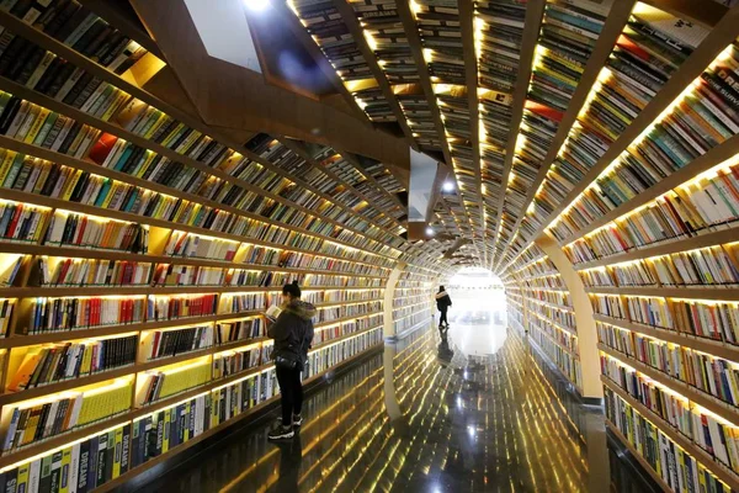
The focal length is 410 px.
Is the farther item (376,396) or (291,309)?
(376,396)

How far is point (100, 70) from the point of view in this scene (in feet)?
7.49

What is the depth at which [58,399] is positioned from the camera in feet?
8.49

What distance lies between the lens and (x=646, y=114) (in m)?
2.03

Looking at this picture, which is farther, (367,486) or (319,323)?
(319,323)

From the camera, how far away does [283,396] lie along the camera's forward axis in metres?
4.27

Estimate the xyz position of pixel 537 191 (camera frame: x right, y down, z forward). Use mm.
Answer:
(1831, -597, 4434)

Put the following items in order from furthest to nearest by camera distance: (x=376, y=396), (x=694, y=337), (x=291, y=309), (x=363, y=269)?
(x=363, y=269), (x=376, y=396), (x=291, y=309), (x=694, y=337)

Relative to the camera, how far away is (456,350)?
10.3 m

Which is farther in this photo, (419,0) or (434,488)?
(434,488)

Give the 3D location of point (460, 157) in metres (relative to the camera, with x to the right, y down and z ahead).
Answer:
(0.92, -0.91, 4.15)

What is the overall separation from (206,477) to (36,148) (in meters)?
2.72

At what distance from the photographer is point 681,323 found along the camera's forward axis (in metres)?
2.54

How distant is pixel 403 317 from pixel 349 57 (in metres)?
11.9

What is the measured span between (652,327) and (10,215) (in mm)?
4246

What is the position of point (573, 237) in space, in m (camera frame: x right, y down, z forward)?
(2.30, -0.10, 4.59)

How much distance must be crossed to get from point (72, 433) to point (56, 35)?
7.78 feet

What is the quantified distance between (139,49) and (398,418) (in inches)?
175

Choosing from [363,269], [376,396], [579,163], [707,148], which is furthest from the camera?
[363,269]

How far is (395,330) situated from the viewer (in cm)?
1245

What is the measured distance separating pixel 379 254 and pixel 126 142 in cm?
700

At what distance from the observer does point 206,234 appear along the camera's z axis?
388 cm

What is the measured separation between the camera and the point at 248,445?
4.04 m
